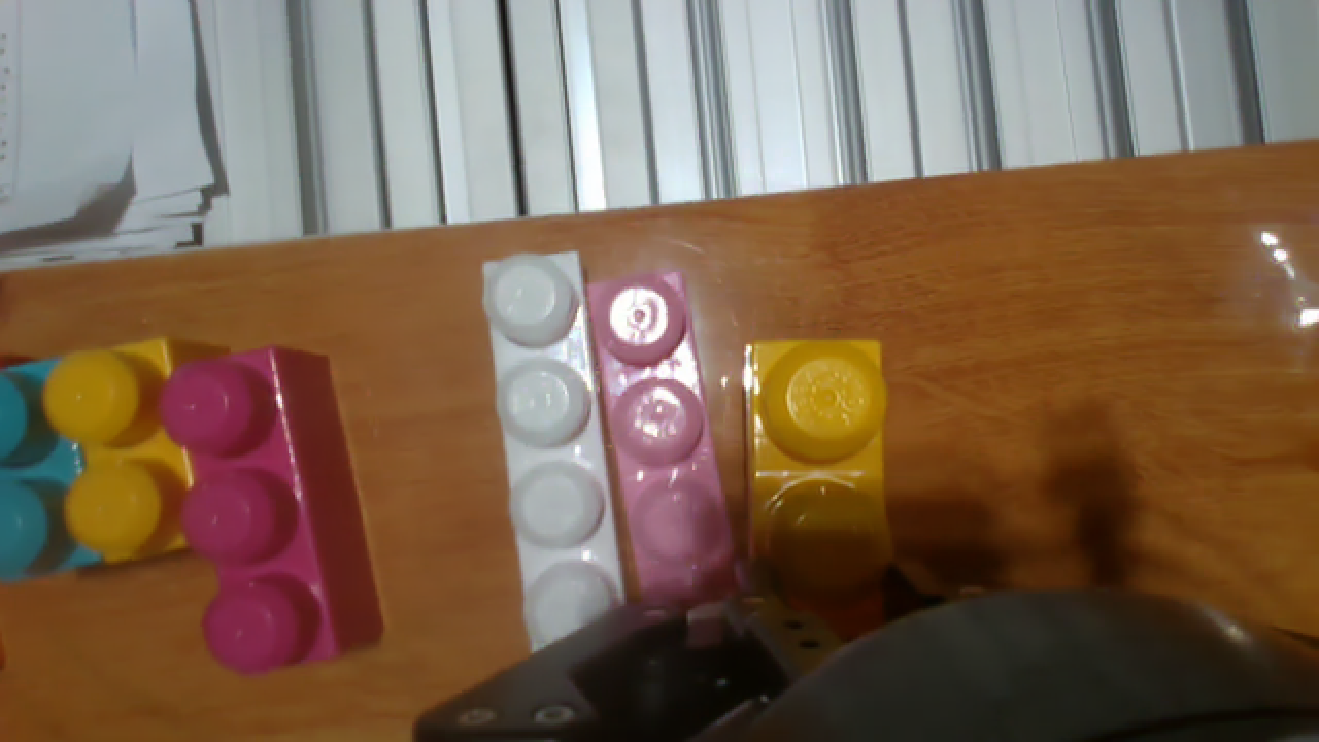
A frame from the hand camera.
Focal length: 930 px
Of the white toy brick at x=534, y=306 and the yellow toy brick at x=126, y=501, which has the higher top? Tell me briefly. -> The yellow toy brick is taller.
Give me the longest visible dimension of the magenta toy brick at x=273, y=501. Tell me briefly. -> Estimated 8.8 cm.
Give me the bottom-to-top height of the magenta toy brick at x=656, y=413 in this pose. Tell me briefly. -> Its top is 3.6 cm up.
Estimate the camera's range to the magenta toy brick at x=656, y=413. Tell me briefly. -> Depth: 27.6 cm.
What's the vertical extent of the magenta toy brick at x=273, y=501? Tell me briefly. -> It's 5.8 cm tall.
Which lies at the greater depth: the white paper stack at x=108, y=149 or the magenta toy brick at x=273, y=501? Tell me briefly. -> My answer is the white paper stack.
